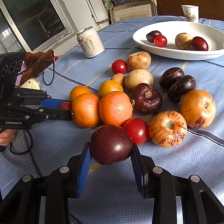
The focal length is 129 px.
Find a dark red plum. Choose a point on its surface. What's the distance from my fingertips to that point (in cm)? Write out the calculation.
Where the fingertips would meet: at (112, 148), depth: about 12.9 cm
Dark red plum: at (111, 144), depth: about 10.1 cm
Forward = object depth - fingertip depth = 10.1 - 12.9 = -2.8 cm
Right of the fingertips: about -0.1 cm
Down from the fingertips: about -1.1 cm
Straight-line distance = sqrt(forward^2 + right^2 + down^2) = sqrt((-2.8)^2 + (-0.1)^2 + (-1.1)^2) = 3.0 cm
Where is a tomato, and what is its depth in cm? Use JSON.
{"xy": [65, 106], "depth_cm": 20.0}
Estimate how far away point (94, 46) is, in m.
0.335
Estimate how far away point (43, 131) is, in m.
0.203
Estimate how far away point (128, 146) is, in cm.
10.6
